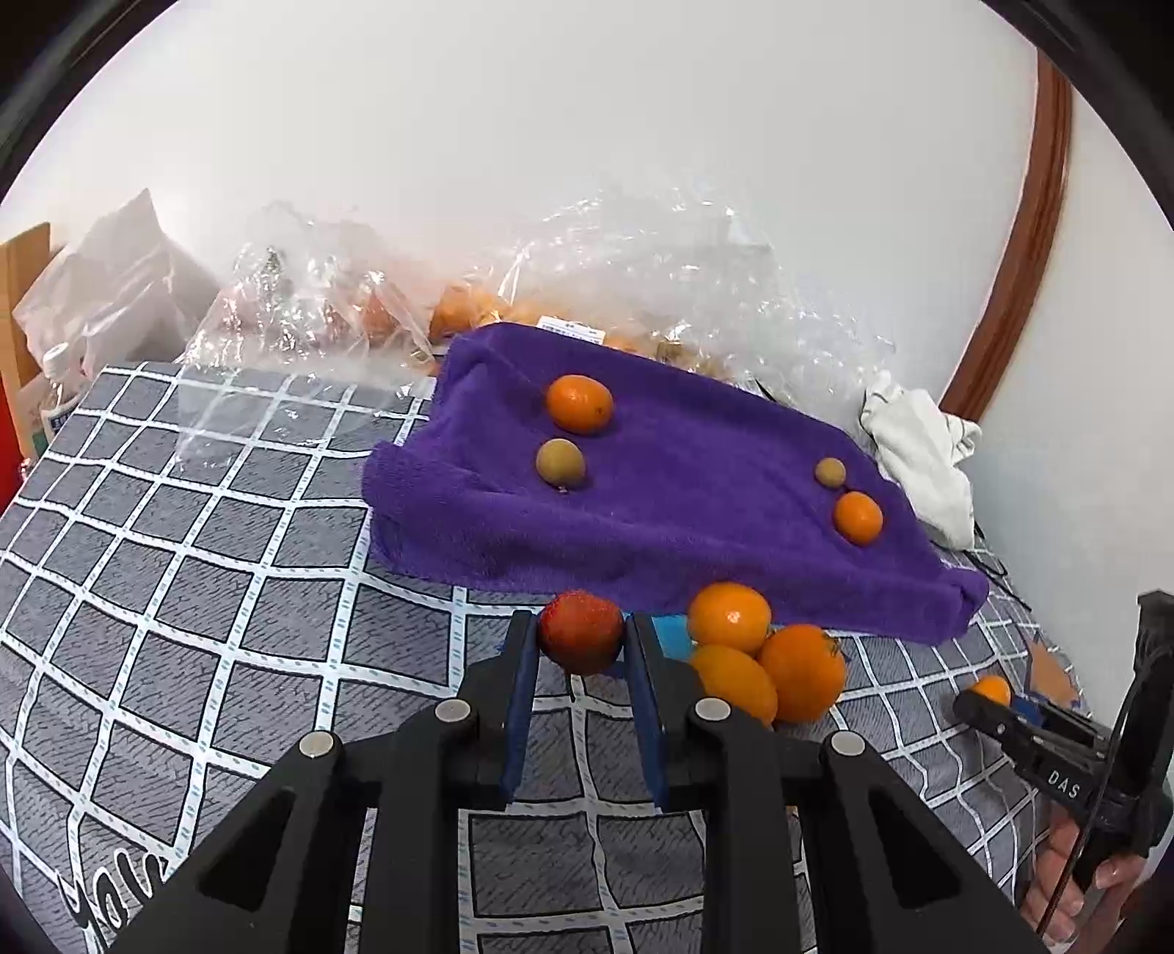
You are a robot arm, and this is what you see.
the smooth orange near (x=727, y=614) is the destination; in depth from the camera, the purple towel near (x=703, y=488) goes closer
the purple towel near (x=703, y=488) is the destination; in depth from the camera, the red fruit near (x=580, y=627) goes farther
